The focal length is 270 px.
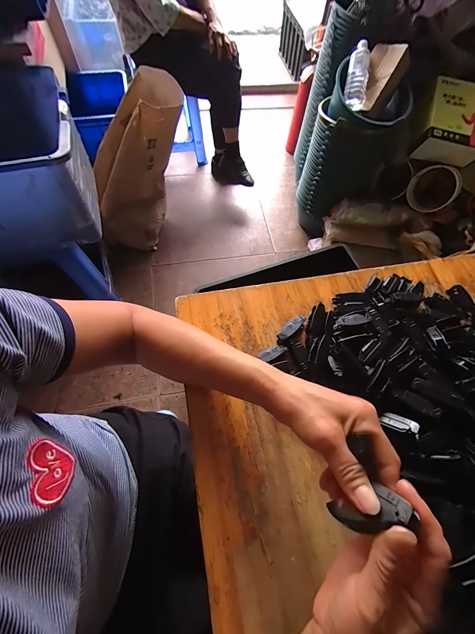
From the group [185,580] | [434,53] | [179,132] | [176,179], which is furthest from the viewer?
[179,132]

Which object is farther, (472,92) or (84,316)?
(472,92)

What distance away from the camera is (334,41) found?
1.015 meters

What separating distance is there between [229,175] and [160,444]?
143.0 cm

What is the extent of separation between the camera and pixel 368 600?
6.78 inches

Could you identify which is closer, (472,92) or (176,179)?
(472,92)

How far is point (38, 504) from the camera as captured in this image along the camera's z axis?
0.188 m

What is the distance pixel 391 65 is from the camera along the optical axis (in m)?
0.895

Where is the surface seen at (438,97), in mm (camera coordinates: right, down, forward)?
(727, -795, 975)

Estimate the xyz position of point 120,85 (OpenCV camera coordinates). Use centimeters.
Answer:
(-57.3, -113.7, 132.5)

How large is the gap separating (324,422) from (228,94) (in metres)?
1.488

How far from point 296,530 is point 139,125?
1.161 meters

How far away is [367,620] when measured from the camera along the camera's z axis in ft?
0.553

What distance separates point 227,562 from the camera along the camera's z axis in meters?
0.267

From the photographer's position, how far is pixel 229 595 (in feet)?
0.844

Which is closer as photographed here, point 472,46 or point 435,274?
point 435,274

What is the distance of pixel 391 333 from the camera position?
0.349 m

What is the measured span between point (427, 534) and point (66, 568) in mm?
261

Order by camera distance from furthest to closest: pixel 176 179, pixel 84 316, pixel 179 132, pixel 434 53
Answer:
1. pixel 179 132
2. pixel 176 179
3. pixel 434 53
4. pixel 84 316

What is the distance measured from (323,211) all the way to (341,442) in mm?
1323

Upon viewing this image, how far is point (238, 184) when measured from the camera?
1.501 meters

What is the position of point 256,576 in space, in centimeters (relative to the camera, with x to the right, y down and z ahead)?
(1.9, 25.5, 26.5)

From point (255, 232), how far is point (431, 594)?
1371mm
